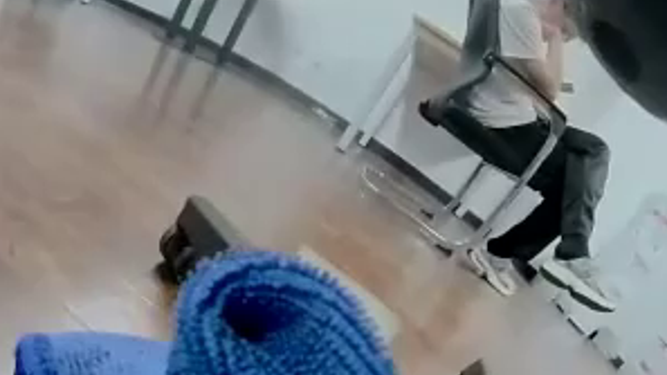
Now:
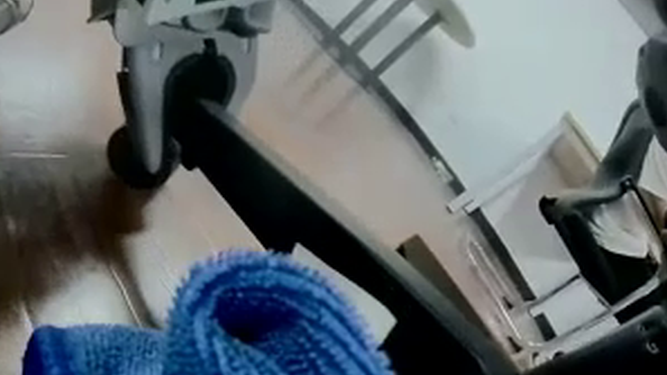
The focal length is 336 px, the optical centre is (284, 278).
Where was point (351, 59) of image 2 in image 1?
[198, 42]
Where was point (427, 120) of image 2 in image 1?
[293, 73]
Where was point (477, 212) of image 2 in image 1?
[372, 142]
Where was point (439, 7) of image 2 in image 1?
out of view
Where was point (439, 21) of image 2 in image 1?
out of view
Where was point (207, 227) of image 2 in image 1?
[32, 265]
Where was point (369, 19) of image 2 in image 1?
out of view
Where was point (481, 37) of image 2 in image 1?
out of view
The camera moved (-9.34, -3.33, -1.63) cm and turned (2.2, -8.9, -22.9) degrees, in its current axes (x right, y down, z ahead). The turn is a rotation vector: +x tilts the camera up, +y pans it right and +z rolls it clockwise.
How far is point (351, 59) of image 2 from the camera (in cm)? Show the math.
Same point in image 1: (198, 42)
Lens distortion: too large to triangulate
Estimated depth ≈ 211.7 cm
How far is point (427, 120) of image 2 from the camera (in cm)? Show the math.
Same point in image 1: (293, 73)
Lens distortion: too large to triangulate
Estimated depth ≈ 224.3 cm
